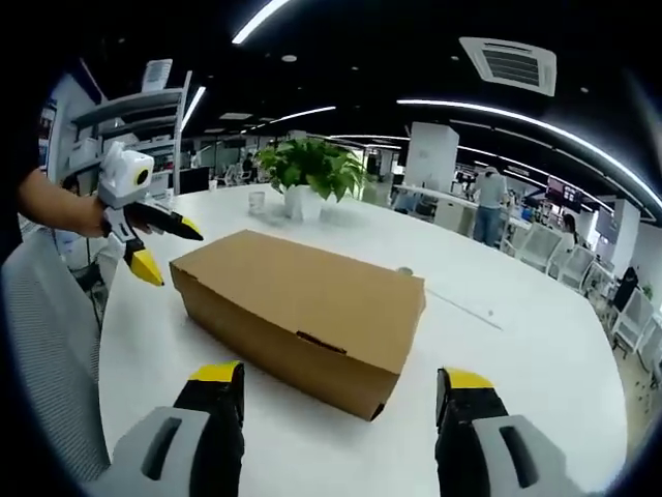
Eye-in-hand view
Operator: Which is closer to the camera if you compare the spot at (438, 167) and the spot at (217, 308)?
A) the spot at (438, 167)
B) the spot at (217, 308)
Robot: B) the spot at (217, 308)
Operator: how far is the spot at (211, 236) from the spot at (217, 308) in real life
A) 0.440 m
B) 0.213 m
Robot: A) 0.440 m
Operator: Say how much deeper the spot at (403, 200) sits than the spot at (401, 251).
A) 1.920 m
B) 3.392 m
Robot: B) 3.392 m
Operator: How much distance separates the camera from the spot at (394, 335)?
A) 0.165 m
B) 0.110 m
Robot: A) 0.165 m
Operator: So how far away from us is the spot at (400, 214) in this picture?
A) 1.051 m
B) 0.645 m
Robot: A) 1.051 m
